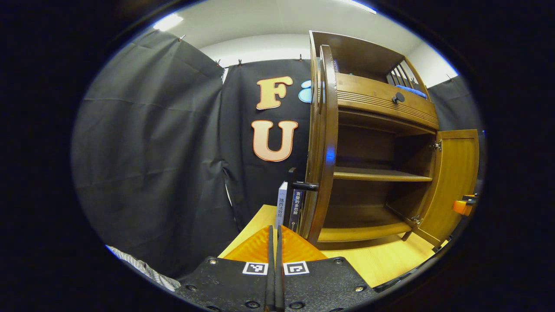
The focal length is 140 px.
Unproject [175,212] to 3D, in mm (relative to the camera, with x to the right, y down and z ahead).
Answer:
(-548, 334, 548)

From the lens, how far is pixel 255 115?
0.933 metres

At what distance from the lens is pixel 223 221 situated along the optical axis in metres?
0.867

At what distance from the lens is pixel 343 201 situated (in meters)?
0.672

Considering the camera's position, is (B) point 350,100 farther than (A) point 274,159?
No

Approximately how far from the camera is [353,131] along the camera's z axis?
638mm

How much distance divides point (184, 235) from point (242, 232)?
434 mm

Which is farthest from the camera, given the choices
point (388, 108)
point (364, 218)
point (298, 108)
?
point (298, 108)

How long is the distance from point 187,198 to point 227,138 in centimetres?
52.9

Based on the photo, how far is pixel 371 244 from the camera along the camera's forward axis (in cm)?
37.0

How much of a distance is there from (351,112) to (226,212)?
3.309 ft

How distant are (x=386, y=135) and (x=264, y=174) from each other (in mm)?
850

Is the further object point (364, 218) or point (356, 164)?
point (356, 164)

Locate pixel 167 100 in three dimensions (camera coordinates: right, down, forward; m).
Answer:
(-0.550, -0.330, 0.475)

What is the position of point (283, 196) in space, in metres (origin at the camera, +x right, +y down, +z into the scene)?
(0.031, 0.191, 0.587)

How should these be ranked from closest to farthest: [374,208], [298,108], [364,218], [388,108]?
[388,108], [364,218], [374,208], [298,108]

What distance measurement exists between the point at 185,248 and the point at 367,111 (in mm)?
1162

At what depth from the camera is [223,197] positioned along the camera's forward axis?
0.891 metres

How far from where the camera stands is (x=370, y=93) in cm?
31.3

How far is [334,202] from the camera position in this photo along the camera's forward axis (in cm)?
68.4

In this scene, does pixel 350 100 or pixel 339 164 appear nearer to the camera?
pixel 350 100

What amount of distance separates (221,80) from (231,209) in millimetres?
1190

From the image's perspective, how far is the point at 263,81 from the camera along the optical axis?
0.901m
